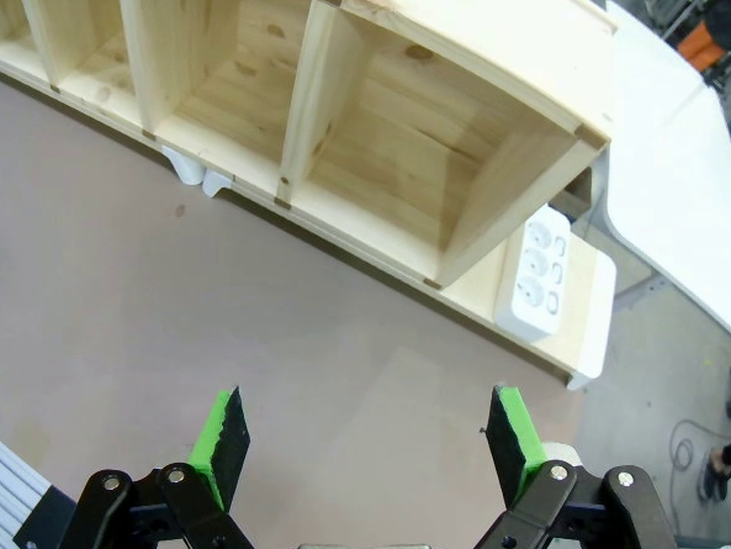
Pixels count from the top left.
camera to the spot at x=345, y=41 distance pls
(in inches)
12.5 in

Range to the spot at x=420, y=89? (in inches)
19.5 in

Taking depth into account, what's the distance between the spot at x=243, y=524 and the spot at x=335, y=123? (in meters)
0.449 m

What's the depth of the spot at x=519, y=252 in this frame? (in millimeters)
515 mm

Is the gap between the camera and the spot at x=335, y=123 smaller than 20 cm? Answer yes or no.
no

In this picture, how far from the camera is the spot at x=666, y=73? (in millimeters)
1154 mm

